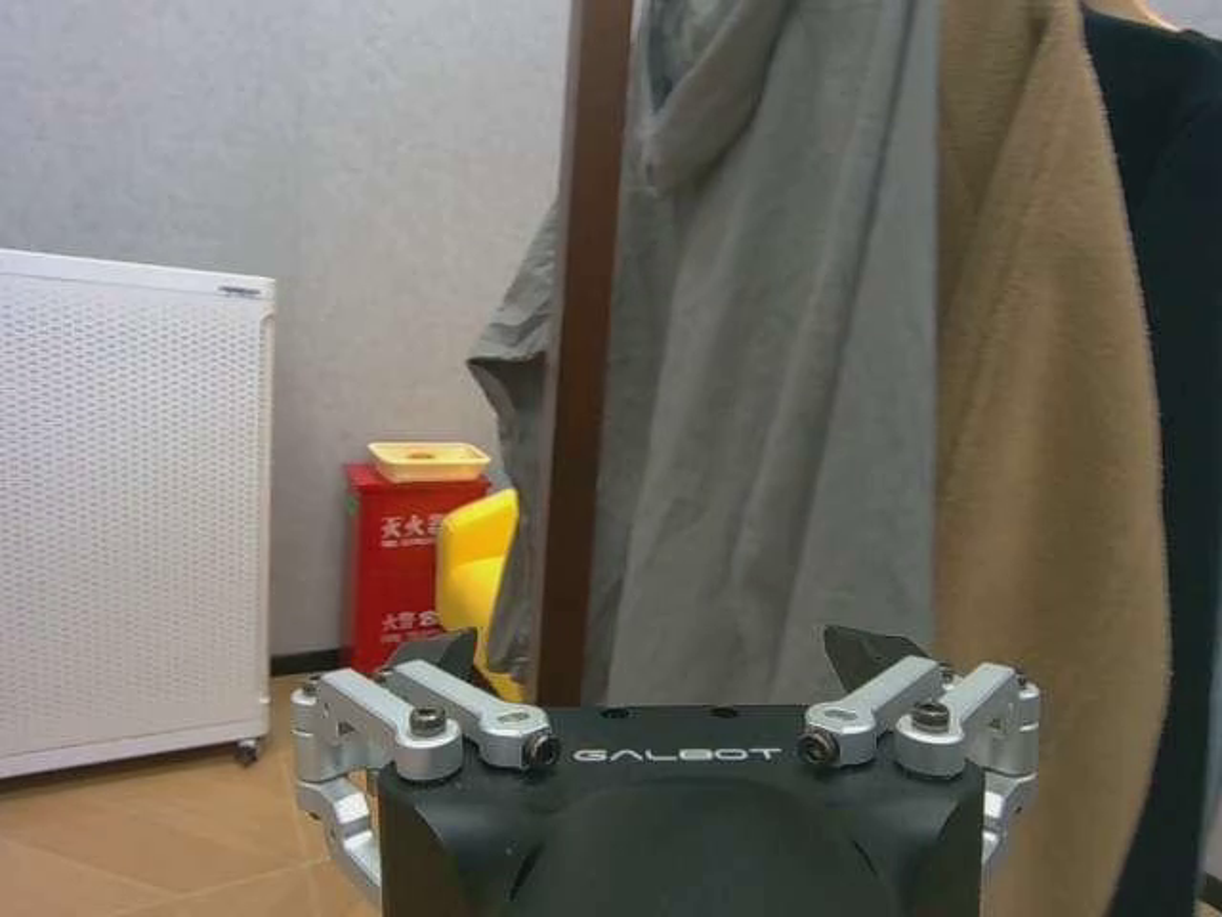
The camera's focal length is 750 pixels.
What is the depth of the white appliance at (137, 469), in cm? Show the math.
Physical size ≈ 94.1 cm
Edges: (137, 266), (137, 753)
Size in pixels = 753 - 266 = 487 px
Distance from the camera = focal length · physical size / size in pixels = 750 · 94.1 / 487 = 144.9 cm
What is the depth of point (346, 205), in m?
1.836
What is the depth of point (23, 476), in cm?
129.5
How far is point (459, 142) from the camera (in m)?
1.941
